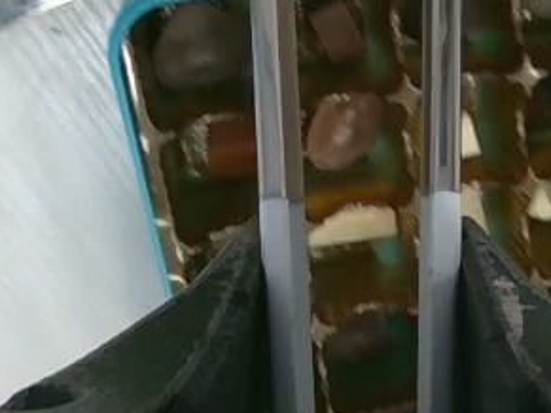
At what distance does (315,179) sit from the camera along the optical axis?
0.31 metres

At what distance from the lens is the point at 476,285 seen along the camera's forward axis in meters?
0.10

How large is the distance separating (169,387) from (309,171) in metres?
0.23

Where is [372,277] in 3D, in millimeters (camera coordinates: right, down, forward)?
(39, 27, 323)

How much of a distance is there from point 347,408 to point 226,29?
0.16m

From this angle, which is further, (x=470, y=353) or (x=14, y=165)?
(x=14, y=165)

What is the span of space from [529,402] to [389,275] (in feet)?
0.84

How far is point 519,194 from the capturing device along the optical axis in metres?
0.30

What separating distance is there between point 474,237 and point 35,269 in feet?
0.83

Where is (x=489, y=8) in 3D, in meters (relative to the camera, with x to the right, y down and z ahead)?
(0.075, -0.069, 0.275)

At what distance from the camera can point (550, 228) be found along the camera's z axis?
1.055 ft

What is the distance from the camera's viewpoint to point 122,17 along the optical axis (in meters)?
0.25

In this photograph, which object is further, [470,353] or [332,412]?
[332,412]

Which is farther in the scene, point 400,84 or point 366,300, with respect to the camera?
point 366,300

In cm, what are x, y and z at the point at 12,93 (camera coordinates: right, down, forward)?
(-9.5, -4.2, 31.1)

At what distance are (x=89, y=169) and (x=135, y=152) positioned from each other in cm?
7.0

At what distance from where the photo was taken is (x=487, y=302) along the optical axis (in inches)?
3.83

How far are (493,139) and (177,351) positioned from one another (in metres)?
0.23

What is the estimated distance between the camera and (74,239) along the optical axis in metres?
0.34

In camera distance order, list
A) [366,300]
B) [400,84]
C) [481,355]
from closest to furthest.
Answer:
[481,355] < [400,84] < [366,300]

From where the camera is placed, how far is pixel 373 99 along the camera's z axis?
282 millimetres

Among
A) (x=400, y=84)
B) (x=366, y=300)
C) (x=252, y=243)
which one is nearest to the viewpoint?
(x=252, y=243)

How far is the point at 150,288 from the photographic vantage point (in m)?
0.35
